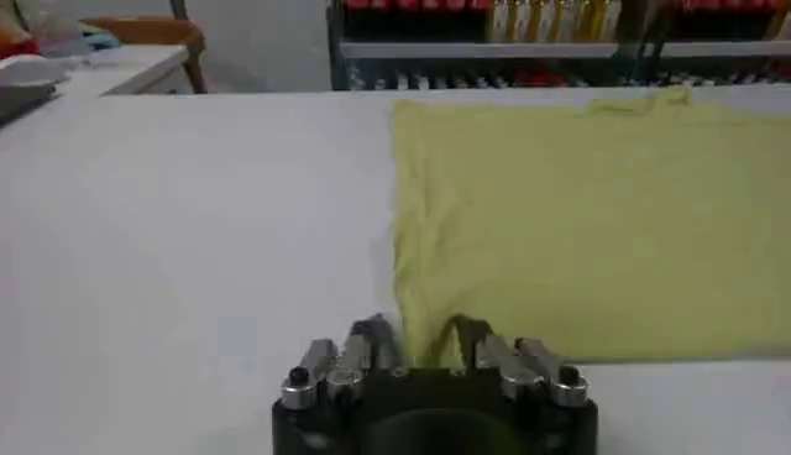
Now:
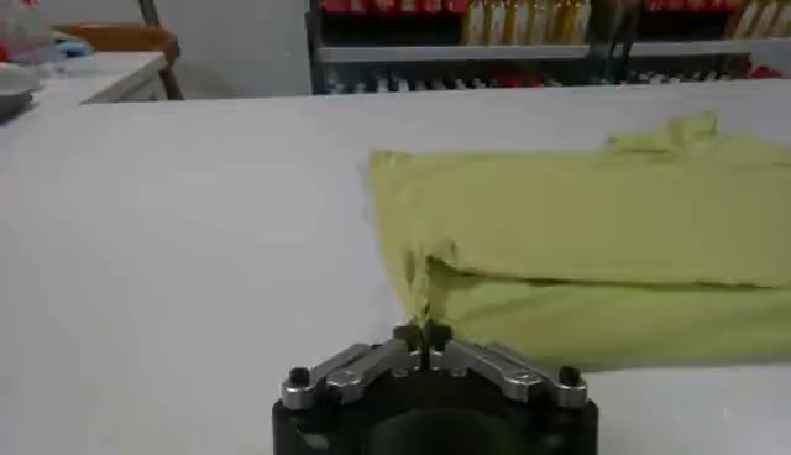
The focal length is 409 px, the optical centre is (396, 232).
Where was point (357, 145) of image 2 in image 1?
[367, 143]
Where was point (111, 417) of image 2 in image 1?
[93, 413]
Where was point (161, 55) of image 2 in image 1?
[184, 48]
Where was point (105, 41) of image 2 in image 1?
[132, 34]
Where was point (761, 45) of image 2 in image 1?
out of view
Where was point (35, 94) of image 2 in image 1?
[58, 85]
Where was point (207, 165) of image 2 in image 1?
[215, 160]
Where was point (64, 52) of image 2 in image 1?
[92, 45]
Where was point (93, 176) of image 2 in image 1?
[104, 168]
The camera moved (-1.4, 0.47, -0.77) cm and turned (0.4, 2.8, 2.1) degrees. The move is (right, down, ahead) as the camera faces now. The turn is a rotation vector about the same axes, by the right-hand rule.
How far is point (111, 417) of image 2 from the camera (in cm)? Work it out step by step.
In image 1: (93, 413)
Lens distortion: small
Corrected for the turn = (93, 413) rotated by (-0.4, -2.8, -2.1) degrees = (67, 435)
Disparity in x = 67 - 111 = -44 px
Pixels from centre = 67 - 396 = -329 px
Depth = (focal length · move right - pixels from centre · move ahead) / disparity = (409 · (-1.4) - (-329) · (-0.77)) / (-44) = (-572.6 - 253.33) / (-44) = -825.93 / (-44) = 18.8 cm
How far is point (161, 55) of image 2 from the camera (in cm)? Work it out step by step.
In image 1: (184, 48)
Lens distortion: small
Corrected for the turn = (184, 48) rotated by (-0.4, -2.8, -2.1) degrees = (152, 55)
Disparity in x = 152 - 161 = -9 px, too small to triangulate
Estimated depth ≈ 84.9 cm
